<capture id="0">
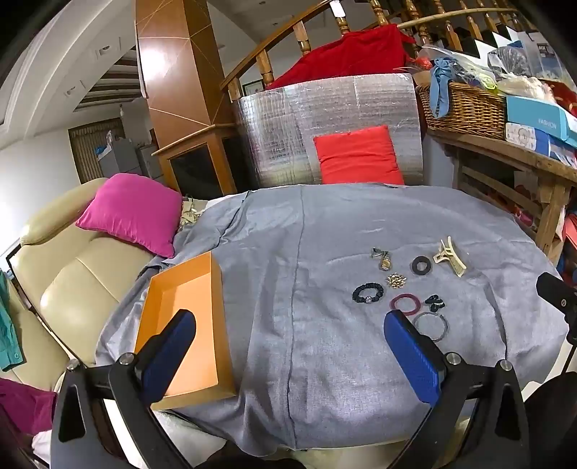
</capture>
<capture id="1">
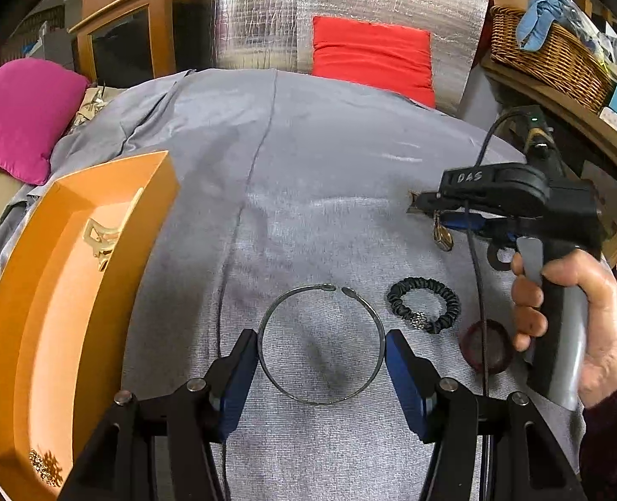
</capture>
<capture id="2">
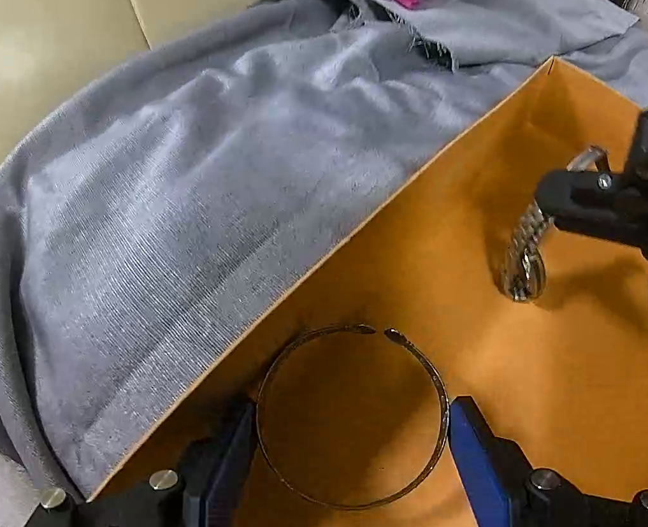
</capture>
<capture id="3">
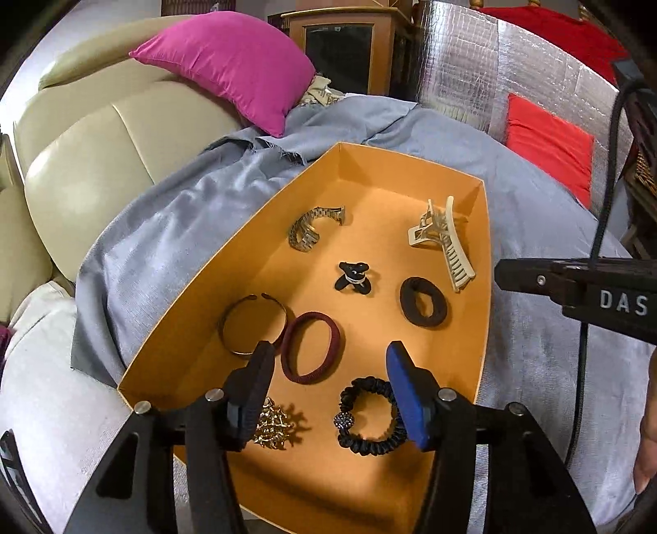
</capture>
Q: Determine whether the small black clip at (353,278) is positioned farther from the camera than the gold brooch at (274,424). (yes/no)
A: Yes.
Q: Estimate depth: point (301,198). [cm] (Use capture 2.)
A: 20.6 centimeters.
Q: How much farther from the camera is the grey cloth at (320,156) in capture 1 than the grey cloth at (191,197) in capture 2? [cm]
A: 14.7 centimeters.
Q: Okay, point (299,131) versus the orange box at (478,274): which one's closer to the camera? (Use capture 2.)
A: The orange box at (478,274).
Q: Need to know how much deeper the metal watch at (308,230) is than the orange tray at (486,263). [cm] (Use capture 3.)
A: 8.1 centimeters.
